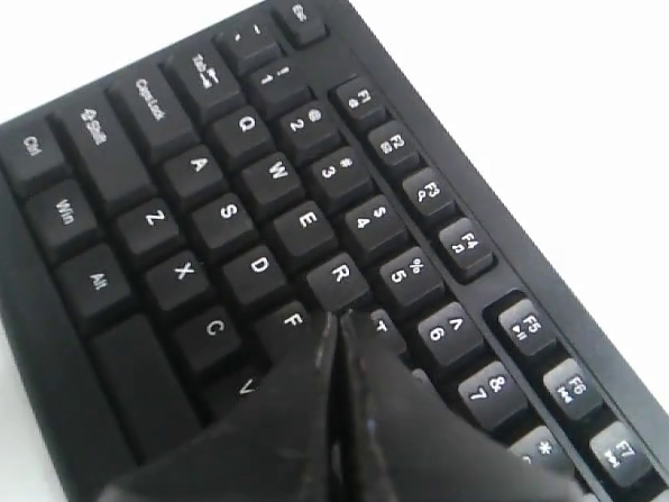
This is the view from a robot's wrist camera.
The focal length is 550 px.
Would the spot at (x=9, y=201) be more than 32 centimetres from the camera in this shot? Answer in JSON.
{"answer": false}
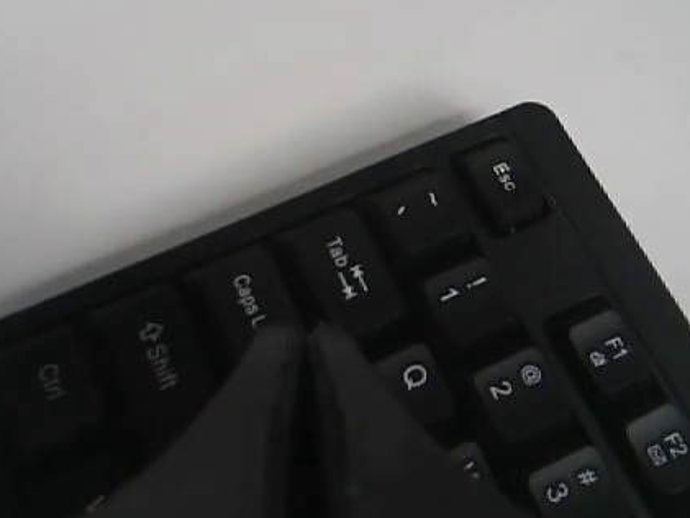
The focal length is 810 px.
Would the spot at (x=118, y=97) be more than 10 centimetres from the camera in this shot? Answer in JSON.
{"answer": true}
